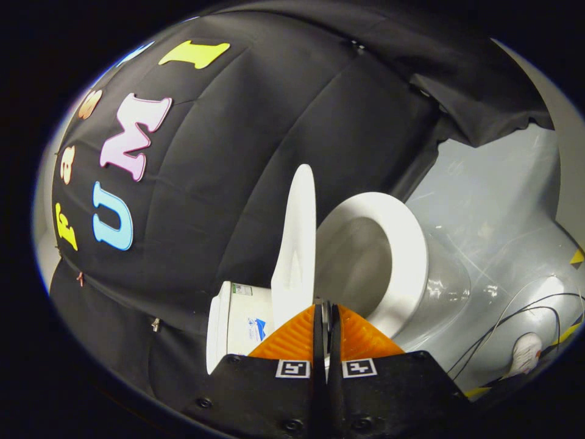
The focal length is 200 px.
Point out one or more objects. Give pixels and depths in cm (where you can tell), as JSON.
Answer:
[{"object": "tank", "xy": [236, 320], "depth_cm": 45.9}, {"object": "black cloth wall", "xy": [248, 152], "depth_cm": 63.4}, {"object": "white seat ring", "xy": [404, 244]}, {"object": "open bowl", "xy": [358, 262]}, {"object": "white toilet lid", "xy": [295, 238]}]

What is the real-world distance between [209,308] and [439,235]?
1143 millimetres

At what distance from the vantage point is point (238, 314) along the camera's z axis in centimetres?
47.9

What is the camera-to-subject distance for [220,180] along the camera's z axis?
2.176 feet

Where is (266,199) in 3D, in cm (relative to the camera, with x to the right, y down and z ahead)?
(-9.5, -8.5, 71.9)

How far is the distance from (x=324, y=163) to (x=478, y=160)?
614 millimetres

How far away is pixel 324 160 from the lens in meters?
0.681

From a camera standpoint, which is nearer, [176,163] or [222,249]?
[176,163]

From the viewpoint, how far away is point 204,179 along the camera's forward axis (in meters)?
0.651

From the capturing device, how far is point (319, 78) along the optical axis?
0.524 meters

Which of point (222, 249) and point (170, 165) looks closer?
point (170, 165)

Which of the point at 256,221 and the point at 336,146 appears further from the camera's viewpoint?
the point at 256,221

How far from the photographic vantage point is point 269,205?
0.730 metres

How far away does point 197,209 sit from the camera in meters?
0.694

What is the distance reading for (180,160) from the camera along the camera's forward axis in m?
0.602

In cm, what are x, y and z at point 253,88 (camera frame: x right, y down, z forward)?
(-15.7, -50.3, 52.3)

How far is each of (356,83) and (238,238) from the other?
0.815m

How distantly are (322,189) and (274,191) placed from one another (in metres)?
0.178
